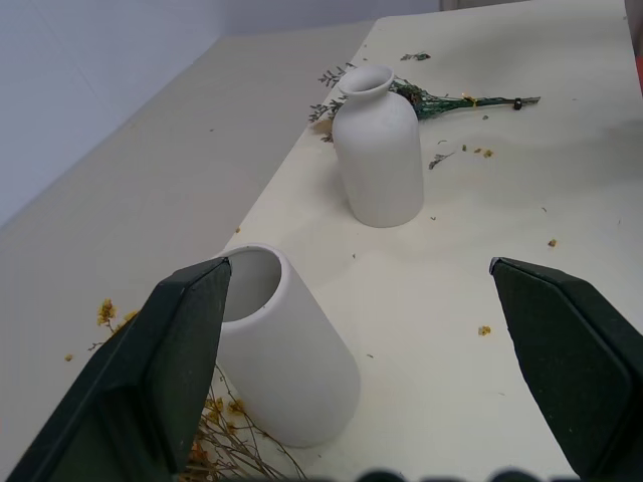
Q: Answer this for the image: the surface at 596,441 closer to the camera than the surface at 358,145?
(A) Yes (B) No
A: (A)
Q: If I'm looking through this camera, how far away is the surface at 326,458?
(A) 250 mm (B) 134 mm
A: (A)
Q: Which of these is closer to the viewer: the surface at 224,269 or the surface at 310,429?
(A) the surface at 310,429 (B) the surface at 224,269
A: (B)
